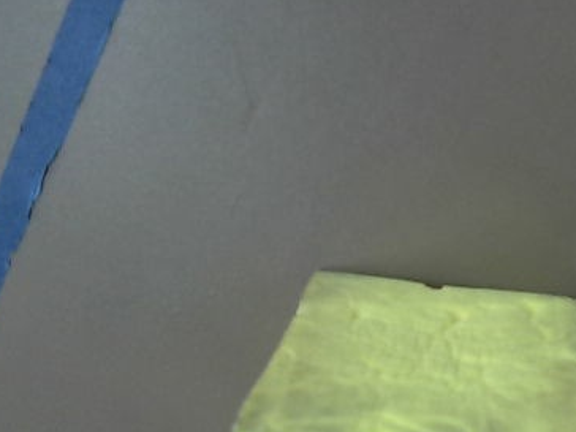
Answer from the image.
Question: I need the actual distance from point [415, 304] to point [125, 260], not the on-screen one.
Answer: 0.070 metres

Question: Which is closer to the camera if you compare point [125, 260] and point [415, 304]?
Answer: point [415, 304]

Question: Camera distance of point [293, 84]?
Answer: 0.148 metres

